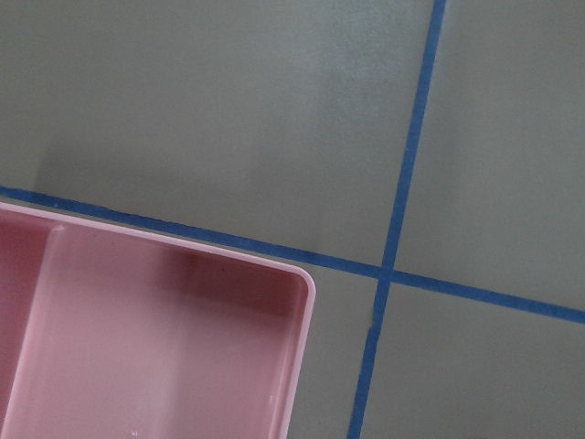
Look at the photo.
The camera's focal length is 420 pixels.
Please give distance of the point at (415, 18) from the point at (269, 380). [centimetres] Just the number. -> 33.5
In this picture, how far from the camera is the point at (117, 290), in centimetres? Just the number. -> 36.1
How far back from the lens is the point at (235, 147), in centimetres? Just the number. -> 36.9
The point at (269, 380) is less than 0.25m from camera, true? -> no
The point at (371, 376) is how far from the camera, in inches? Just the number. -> 13.7
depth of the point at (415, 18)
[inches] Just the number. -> 14.6
